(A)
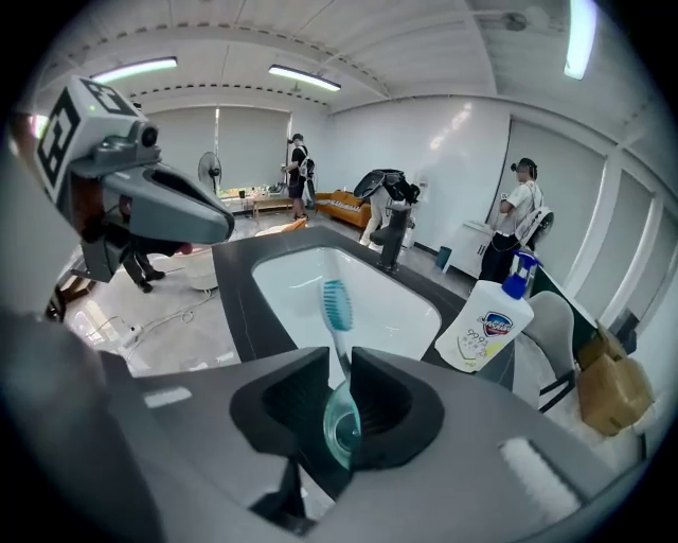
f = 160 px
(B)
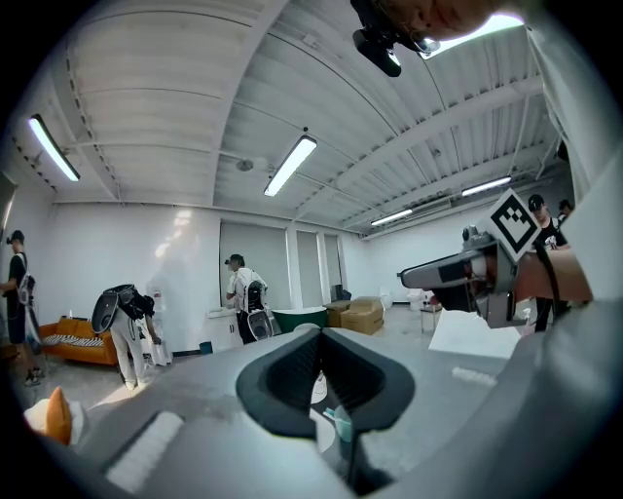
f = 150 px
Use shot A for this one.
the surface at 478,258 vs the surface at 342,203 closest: The surface at 478,258.
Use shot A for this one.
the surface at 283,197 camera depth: 331 cm.
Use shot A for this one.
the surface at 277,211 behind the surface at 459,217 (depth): 165 cm.
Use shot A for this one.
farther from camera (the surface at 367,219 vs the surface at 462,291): The surface at 367,219.
